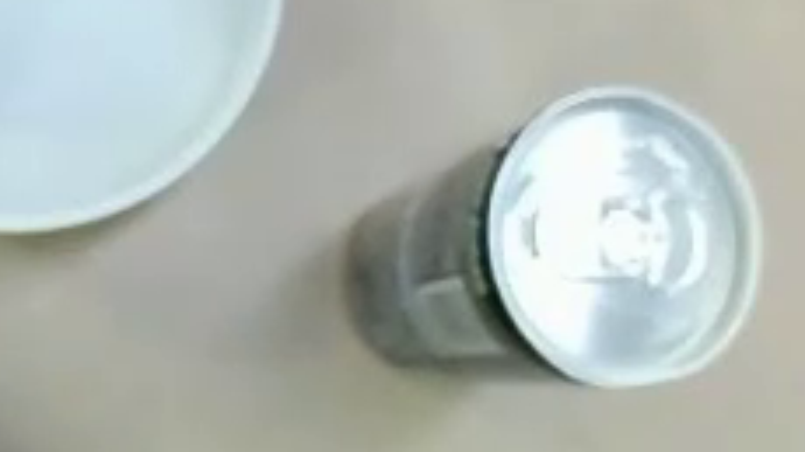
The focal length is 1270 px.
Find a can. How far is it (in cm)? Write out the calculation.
Position in the image: (586, 247)
Endpoints: (554, 103), (554, 373)
Span in pixels = 373 - 103 = 270 px
Actual span ≈ 4.5 cm
Depth = focal length × actual span / span in pixels = 1270 × 4.5 / 270 = 21.2 cm
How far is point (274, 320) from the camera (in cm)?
31.3
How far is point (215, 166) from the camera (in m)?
0.310
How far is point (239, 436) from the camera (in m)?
0.313
